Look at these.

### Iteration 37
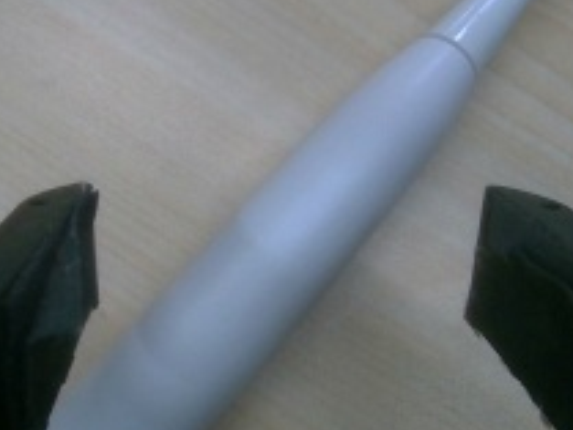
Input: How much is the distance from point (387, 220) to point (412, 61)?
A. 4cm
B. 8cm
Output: A

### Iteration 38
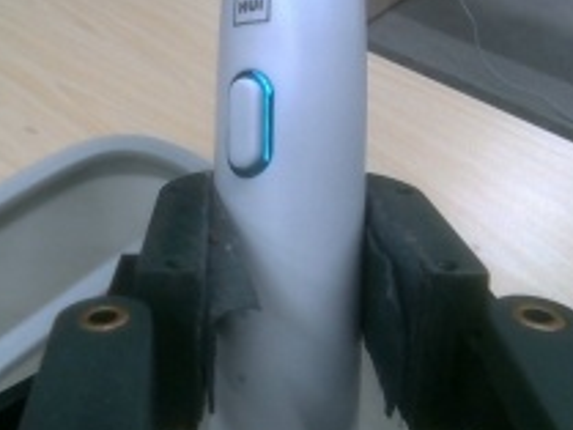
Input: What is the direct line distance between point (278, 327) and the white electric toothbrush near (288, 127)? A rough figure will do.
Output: 3cm
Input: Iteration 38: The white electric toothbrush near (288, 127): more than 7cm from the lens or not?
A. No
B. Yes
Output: B

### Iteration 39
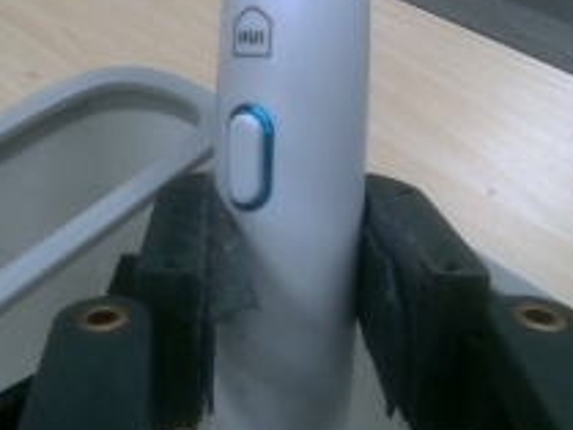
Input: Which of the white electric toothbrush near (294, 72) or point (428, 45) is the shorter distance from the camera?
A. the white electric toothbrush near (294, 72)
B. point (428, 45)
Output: A
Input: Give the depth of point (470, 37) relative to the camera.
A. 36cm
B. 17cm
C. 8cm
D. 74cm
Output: A
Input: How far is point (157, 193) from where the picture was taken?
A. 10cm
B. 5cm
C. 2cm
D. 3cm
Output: A
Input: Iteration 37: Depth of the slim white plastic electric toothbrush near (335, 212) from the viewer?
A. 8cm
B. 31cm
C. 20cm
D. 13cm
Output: D
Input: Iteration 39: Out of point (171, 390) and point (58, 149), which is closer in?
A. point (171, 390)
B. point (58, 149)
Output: A
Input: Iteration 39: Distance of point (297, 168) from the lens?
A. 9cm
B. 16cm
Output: A
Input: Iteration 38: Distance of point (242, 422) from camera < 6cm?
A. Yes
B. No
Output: B
